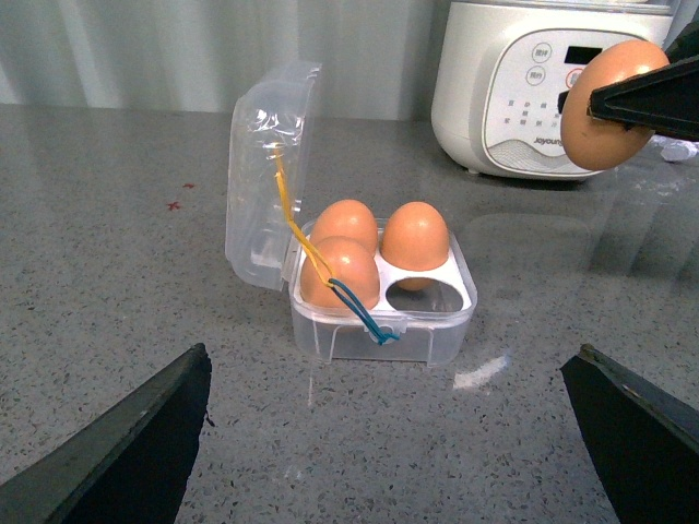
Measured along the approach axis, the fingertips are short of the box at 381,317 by 9.6 centimetres.
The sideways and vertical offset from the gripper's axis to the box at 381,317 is 0.7 centimetres to the right and 5.8 centimetres down.
